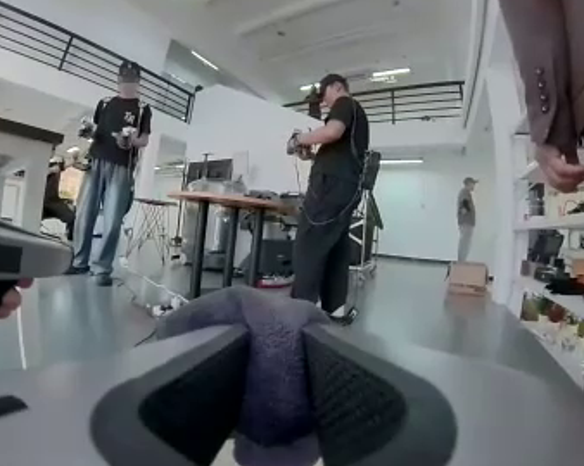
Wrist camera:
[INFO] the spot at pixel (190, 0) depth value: 4.49 m
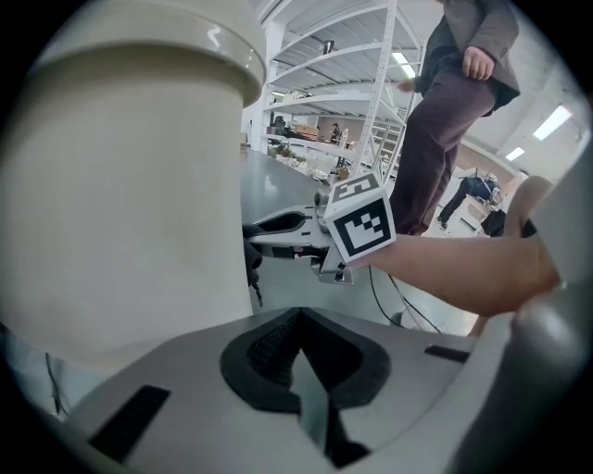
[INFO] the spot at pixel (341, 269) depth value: 0.16 m
